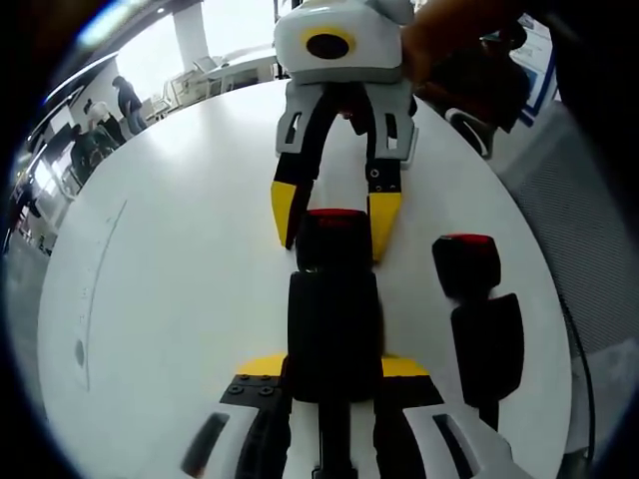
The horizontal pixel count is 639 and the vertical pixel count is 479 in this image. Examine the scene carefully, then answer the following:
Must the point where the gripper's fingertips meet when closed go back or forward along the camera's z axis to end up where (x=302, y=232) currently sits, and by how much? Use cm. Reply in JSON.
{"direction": "forward", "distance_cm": 2.5}

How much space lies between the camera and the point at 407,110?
0.113m

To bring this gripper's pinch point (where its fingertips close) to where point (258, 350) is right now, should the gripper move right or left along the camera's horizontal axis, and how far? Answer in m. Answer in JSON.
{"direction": "left", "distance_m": 0.050}

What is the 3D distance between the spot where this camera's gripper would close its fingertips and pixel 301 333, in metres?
0.025

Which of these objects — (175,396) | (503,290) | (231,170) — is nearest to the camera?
(175,396)

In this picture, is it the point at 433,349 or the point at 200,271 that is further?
the point at 200,271

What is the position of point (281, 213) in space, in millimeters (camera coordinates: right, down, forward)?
(-34, -30, 149)

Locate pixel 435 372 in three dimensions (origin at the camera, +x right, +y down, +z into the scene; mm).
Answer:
(74, 82, 116)

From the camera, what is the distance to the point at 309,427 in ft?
0.331

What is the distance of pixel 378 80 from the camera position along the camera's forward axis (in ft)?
0.357

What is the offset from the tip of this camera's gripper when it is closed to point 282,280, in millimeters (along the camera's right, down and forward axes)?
(-37, -39, 34)

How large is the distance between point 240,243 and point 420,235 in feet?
0.500

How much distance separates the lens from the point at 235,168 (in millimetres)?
214

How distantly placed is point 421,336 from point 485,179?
0.233m

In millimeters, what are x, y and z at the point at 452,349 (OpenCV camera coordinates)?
(90, 69, 122)

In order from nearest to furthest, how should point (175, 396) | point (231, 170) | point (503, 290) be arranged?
point (175, 396), point (503, 290), point (231, 170)

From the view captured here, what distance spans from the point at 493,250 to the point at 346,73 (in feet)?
0.567

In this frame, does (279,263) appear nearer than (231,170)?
Yes

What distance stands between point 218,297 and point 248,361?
0.174 ft

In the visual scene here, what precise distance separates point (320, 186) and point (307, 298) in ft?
0.394

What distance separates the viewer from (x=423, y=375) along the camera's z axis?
2.95 inches

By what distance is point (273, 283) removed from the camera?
0.486 ft

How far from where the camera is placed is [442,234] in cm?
17.0

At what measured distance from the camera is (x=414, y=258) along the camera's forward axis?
158mm

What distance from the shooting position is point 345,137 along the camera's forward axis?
0.240 meters

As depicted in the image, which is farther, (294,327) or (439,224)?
(439,224)

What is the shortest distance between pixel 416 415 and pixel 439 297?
108mm
